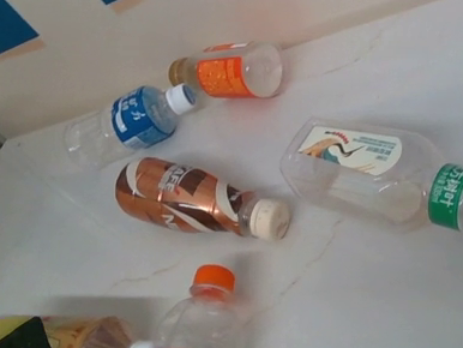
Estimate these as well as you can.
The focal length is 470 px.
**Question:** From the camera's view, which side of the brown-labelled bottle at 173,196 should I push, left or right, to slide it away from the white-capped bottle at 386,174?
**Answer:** right

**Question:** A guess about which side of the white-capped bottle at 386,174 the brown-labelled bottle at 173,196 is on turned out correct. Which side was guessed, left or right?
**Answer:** left

